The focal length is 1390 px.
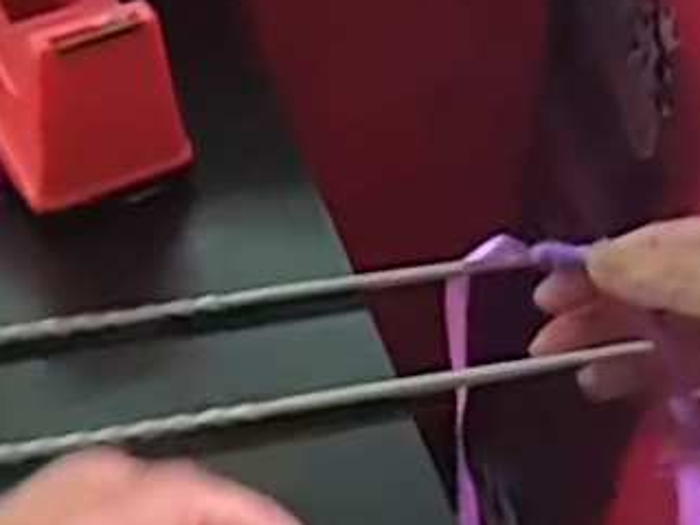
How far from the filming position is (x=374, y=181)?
1.16m

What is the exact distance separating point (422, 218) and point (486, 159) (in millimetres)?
70

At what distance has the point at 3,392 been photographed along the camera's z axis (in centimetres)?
63.2

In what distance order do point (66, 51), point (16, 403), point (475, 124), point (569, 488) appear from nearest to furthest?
point (66, 51) < point (16, 403) < point (569, 488) < point (475, 124)

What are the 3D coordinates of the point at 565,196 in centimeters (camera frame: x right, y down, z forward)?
(12.4, -3.8, 82.4)

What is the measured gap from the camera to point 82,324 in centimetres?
43.4

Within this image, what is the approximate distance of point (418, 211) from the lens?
1153 millimetres

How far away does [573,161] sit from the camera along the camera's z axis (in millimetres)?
804

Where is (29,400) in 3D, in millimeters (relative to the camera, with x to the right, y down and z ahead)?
(-147, 64, 631)

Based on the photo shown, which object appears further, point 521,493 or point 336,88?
point 336,88

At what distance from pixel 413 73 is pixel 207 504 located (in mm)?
912

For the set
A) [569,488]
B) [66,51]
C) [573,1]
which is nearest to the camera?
[66,51]

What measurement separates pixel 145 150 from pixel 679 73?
0.26 m

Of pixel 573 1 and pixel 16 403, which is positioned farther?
pixel 573 1

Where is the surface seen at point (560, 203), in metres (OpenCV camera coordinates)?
(0.122, -0.034, 0.828)

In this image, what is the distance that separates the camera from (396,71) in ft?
3.78

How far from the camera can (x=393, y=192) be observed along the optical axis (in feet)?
3.78

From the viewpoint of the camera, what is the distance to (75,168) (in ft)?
1.54

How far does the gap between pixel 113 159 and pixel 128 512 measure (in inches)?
9.74

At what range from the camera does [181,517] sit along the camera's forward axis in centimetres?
25.5

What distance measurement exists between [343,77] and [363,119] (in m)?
0.04

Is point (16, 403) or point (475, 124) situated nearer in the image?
point (16, 403)

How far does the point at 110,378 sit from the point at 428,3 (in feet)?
1.93
